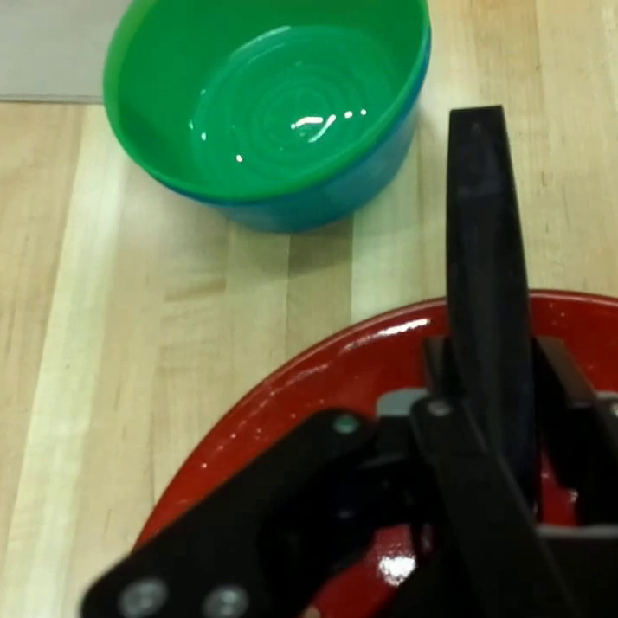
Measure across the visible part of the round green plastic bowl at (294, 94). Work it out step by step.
Real span ≈ 11.0 cm
Opposite edges: (107, 115), (413, 115)
Span in the image = 413 − 107 = 306 px
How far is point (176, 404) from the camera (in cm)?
24.7
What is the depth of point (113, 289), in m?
0.269
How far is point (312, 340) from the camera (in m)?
0.244
